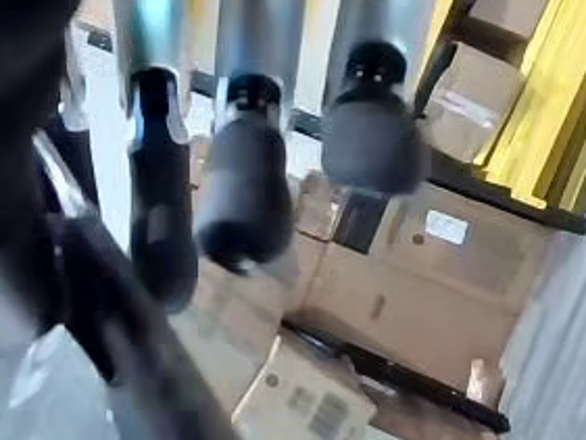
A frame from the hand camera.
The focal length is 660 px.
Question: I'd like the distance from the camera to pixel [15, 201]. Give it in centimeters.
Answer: 7.8

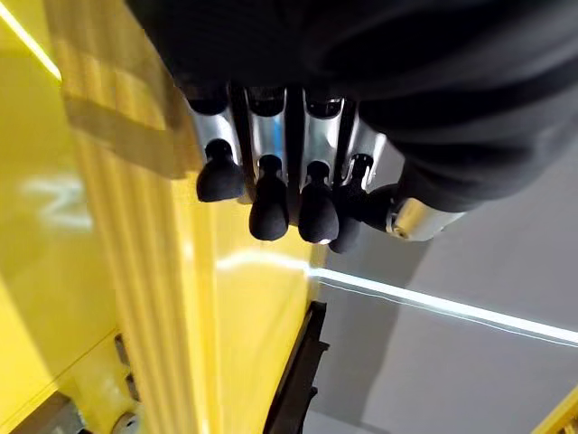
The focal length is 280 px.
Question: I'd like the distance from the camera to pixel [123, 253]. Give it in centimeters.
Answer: 13.2

